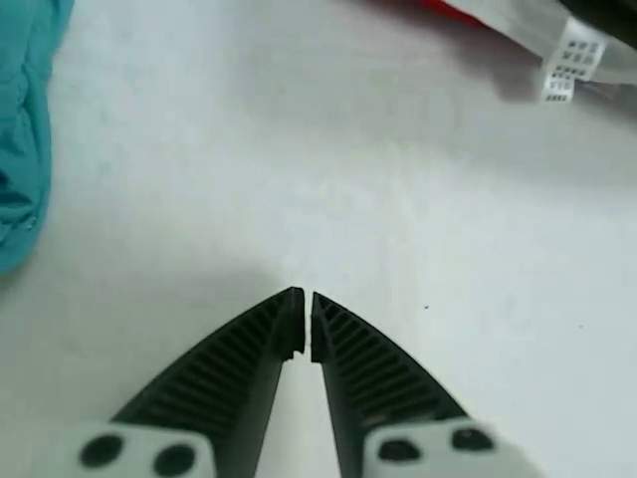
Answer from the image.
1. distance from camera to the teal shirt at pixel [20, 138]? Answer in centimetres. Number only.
12.9
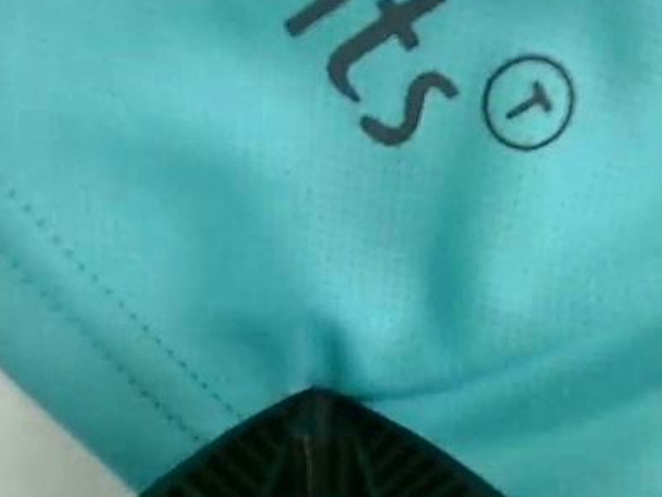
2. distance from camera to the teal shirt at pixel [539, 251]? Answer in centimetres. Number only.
11.6
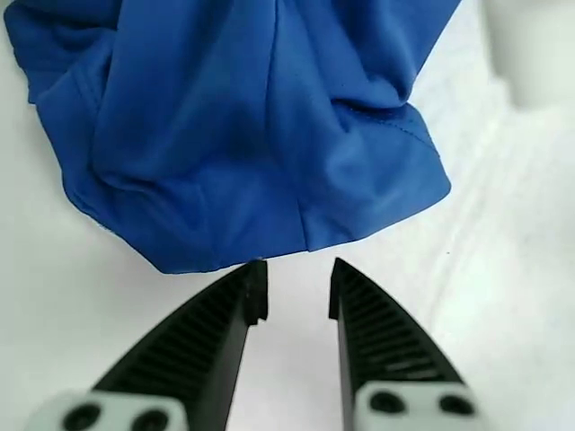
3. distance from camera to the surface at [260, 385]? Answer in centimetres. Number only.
22.7
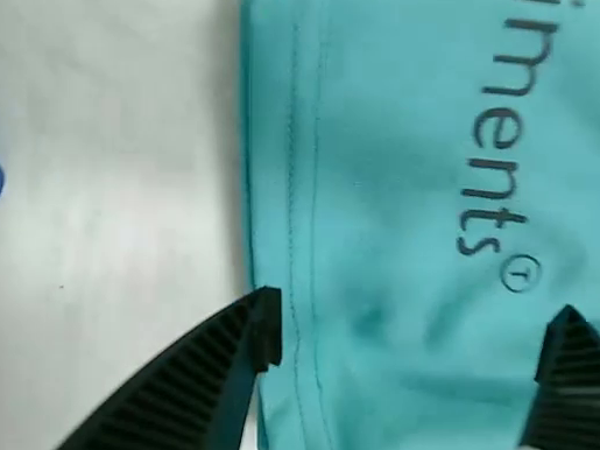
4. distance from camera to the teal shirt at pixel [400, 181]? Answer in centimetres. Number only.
14.9
